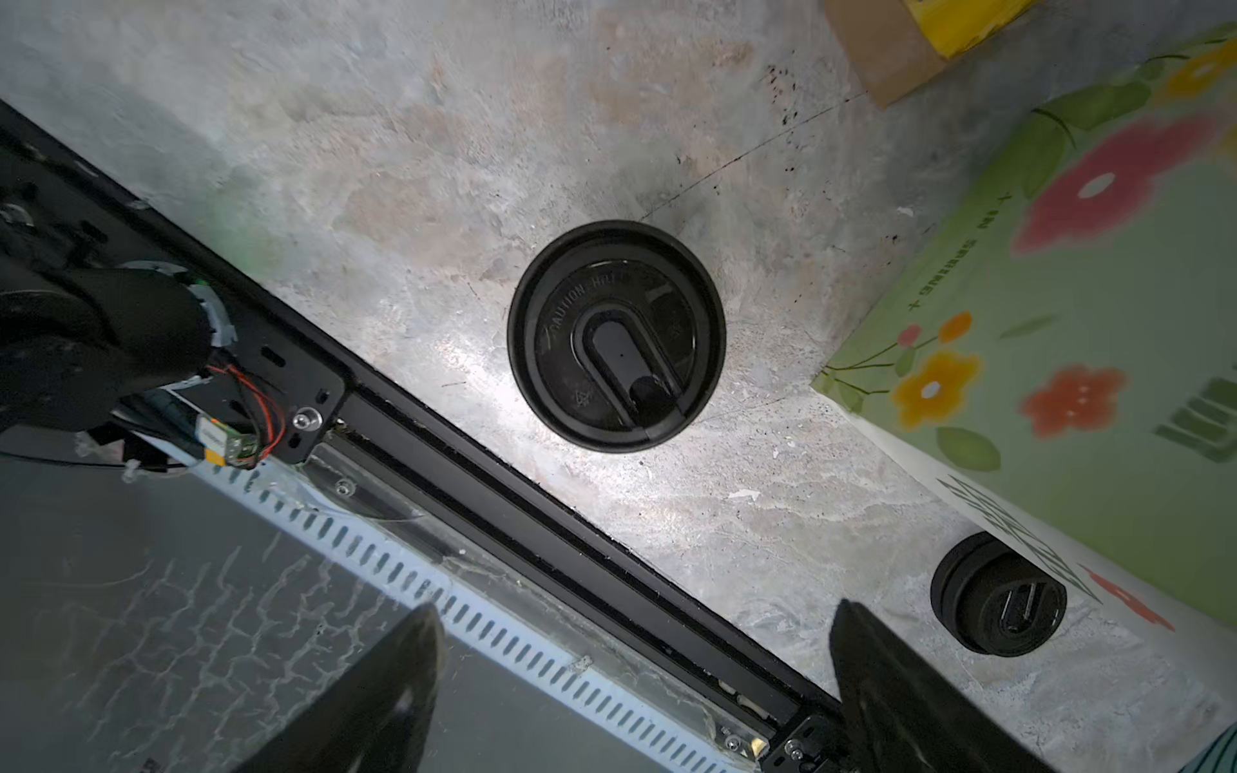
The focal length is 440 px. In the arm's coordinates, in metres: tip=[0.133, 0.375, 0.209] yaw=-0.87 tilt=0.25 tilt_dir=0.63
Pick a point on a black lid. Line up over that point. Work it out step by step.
Black lid: at (616, 326)
Where the gripper would land: (626, 389)
Gap right in the image ≈ -0.004 m
Gap up in the image ≈ 0.053 m
Image right, in the arm's axes = (cos(yaw), sin(yaw)) = (cos(-0.87), sin(-0.87)) = (0.645, -0.764)
Image up, in the arm's axes = (-sin(yaw), cos(yaw)) = (0.764, 0.645)
Move = gap right × image right + gap up × image up = -0.004 × (0.645, -0.764) + 0.053 × (0.764, 0.645) = (0.038, 0.037) m
Goal = tip + move = (0.133, 0.375) + (0.038, 0.037) = (0.171, 0.412) m
Distance to move = √(0.038² + 0.037²) = 0.053 m
Lined up already (within 0.02 m)? 0.053 ≥ 0.02, so no
